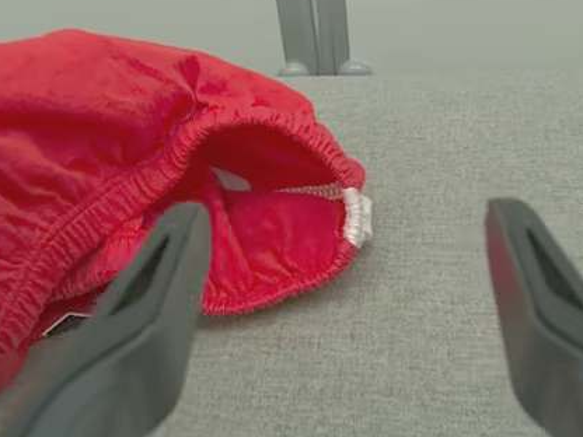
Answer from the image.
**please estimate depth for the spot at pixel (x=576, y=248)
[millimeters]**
I'd say 285 millimeters.

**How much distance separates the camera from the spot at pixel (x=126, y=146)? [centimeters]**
The spot at pixel (x=126, y=146) sits about 26.6 centimeters away.

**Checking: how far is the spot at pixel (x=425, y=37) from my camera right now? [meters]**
Depth: 0.722 meters.

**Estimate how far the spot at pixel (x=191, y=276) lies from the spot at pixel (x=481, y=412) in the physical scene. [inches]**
Best guess: 6.4 inches.

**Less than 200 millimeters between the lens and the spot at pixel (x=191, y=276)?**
yes

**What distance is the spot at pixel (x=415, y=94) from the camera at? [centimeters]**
Maybe 42.1 centimeters.

